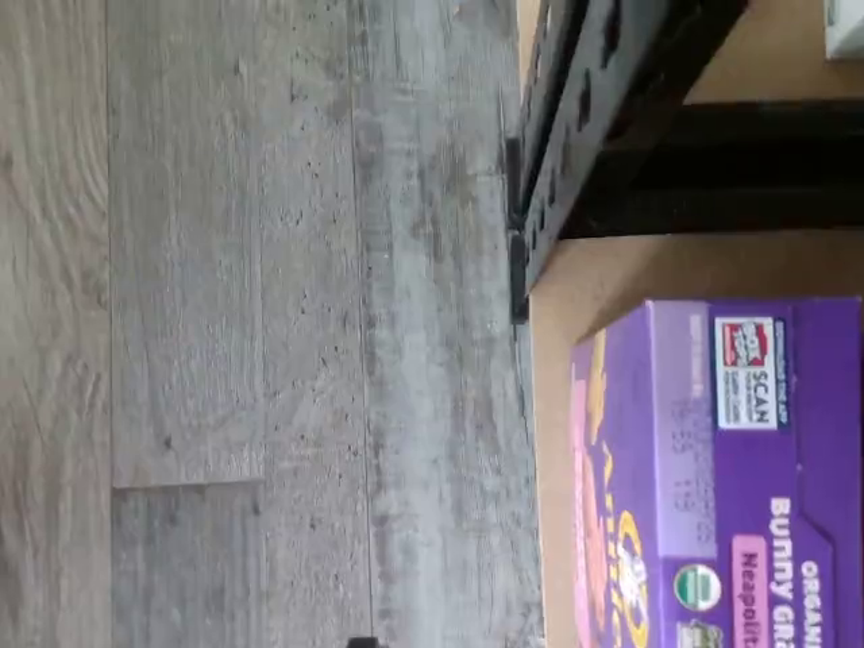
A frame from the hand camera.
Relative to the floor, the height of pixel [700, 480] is 275 millimeters.
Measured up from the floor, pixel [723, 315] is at 276 millimeters.
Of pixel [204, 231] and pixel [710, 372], pixel [710, 372] is higher.
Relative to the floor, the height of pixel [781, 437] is 277 millimeters.
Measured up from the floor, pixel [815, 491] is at 277 millimeters.
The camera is 459 millimeters above the floor.
